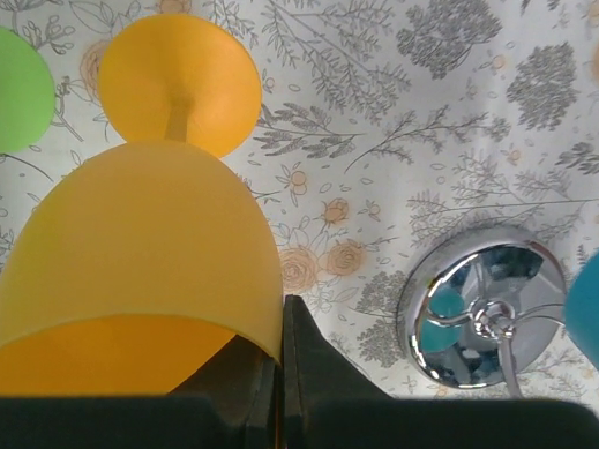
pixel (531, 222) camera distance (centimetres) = 41
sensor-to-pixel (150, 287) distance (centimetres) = 9
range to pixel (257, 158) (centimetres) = 34
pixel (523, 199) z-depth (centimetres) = 40
